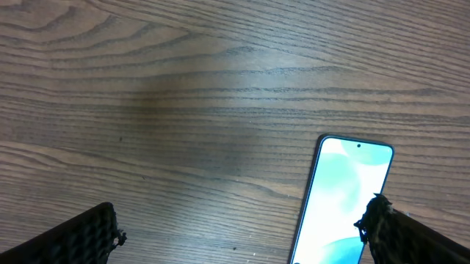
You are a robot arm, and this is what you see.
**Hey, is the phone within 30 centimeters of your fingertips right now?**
Yes

